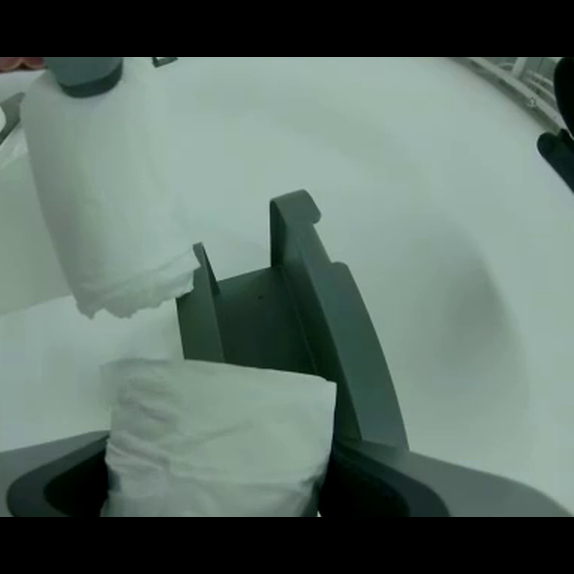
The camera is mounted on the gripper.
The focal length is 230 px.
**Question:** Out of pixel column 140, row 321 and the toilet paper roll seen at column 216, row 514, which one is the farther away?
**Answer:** pixel column 140, row 321

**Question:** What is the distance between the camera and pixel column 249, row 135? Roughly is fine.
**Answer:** 32 cm

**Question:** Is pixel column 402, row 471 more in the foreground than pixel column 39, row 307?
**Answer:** yes

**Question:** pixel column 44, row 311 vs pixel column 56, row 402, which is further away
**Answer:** pixel column 44, row 311

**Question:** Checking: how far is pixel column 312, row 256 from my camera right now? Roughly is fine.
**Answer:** 12 cm

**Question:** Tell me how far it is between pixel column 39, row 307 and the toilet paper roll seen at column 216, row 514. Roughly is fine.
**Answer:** 31 cm

